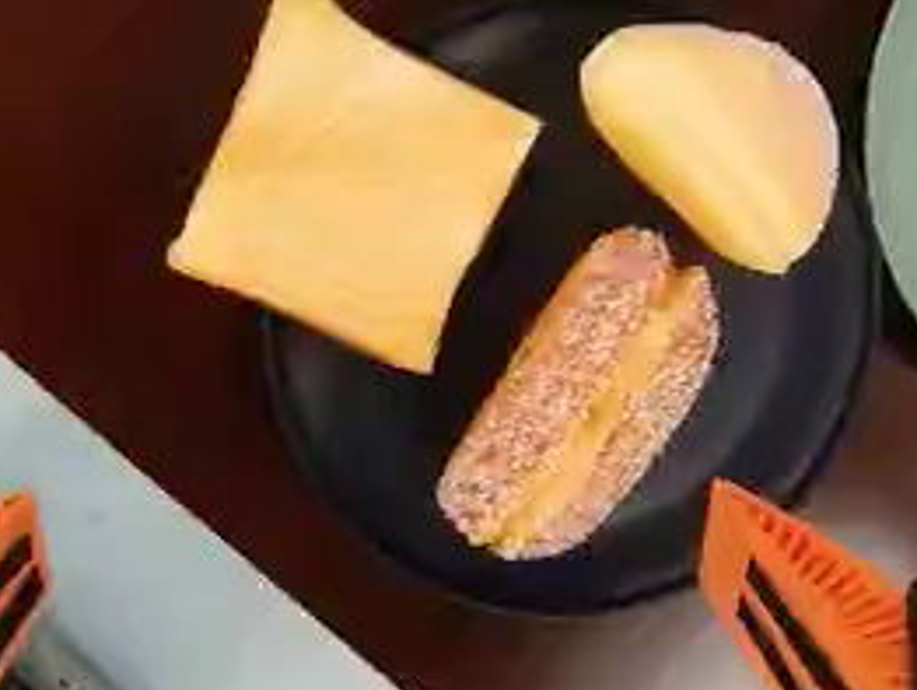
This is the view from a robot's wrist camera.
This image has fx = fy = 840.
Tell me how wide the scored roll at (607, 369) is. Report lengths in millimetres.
62 millimetres

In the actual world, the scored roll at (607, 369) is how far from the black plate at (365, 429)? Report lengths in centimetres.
10 centimetres

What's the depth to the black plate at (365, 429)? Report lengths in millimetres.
344 millimetres

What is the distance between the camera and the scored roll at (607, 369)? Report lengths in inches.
12 inches

